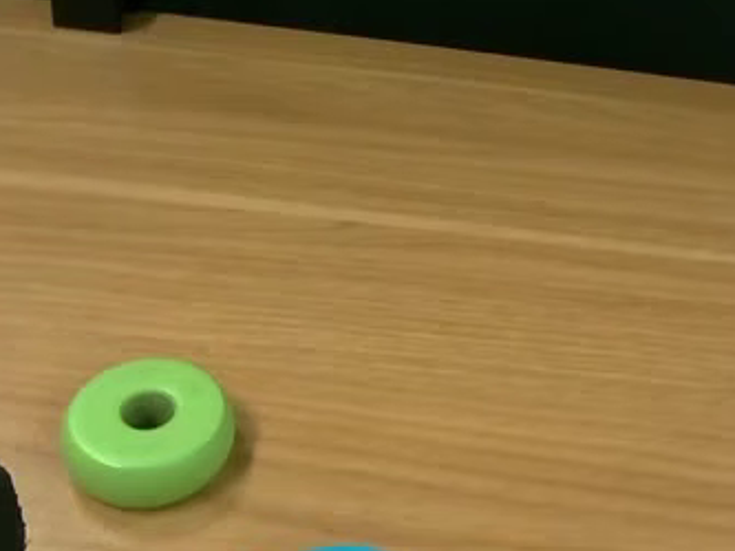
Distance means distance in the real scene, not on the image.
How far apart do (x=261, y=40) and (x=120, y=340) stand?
30.7cm

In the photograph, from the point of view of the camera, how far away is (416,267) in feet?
1.279

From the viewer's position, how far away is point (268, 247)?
0.392 metres

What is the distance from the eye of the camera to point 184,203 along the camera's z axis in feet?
1.359

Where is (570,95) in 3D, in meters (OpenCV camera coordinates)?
(0.135, -0.120, 0.556)

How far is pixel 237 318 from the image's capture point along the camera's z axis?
352 millimetres

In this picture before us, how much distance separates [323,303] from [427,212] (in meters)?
0.090

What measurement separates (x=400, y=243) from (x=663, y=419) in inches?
5.63

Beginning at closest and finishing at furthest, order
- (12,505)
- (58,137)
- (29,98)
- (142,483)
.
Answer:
(12,505) → (142,483) → (58,137) → (29,98)

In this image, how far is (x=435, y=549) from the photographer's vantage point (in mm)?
273

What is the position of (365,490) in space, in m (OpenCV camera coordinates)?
(0.000, 0.070, 0.290)

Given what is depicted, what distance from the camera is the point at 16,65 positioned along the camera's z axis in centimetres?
51.8

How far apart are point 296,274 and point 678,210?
0.700 ft

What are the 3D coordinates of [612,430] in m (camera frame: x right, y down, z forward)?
(0.091, 0.058, 0.319)

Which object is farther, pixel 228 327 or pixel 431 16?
pixel 431 16

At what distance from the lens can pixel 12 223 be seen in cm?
39.2

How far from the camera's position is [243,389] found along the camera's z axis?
0.322 meters

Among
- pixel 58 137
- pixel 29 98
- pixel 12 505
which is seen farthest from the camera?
pixel 29 98

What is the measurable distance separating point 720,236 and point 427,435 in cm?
21.5

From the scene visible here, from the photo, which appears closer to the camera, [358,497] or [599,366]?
[358,497]

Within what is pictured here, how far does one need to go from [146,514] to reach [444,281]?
0.540ft

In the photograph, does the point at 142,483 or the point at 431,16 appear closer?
the point at 142,483

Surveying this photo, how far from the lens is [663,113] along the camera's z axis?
1.794 feet
